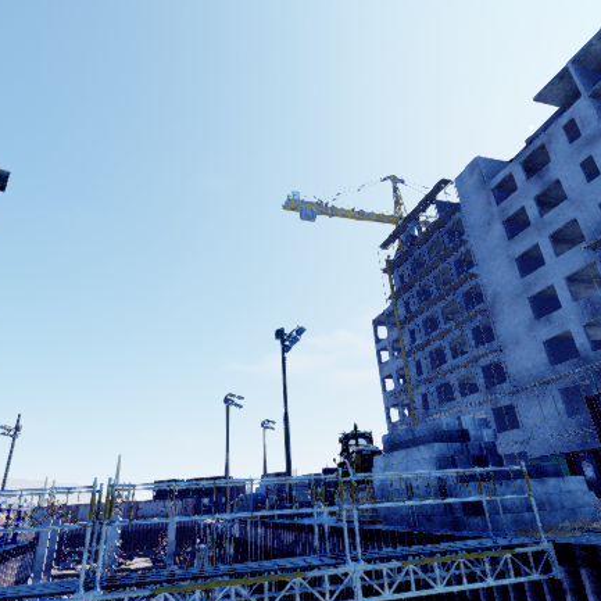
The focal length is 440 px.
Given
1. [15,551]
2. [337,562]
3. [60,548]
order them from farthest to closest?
[60,548], [15,551], [337,562]

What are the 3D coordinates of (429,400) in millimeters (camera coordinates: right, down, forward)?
(14973, 11280, 53189)

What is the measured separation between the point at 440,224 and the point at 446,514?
42.9 metres

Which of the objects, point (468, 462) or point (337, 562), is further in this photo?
point (468, 462)

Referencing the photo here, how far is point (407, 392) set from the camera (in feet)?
188

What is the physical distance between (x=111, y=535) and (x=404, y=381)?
138ft

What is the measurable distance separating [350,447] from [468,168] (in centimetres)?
3601

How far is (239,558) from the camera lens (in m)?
33.9

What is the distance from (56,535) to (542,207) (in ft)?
174

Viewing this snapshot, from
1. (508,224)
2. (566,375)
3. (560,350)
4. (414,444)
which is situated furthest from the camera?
(508,224)

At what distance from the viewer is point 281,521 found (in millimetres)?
26072

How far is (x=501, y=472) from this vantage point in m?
13.0

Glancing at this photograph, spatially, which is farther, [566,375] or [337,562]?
[566,375]

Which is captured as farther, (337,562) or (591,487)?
(591,487)

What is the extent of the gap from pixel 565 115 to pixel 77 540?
243ft

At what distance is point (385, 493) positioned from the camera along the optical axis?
1622cm

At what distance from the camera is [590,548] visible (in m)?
8.30

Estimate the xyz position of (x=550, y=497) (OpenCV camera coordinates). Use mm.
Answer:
(6665, 5175, 12529)

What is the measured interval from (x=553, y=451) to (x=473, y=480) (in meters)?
29.9

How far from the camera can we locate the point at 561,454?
36039mm

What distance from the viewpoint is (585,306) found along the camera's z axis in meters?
34.6

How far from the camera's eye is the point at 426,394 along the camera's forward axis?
175 feet

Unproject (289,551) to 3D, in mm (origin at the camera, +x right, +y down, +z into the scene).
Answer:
(-576, 12442, 23518)
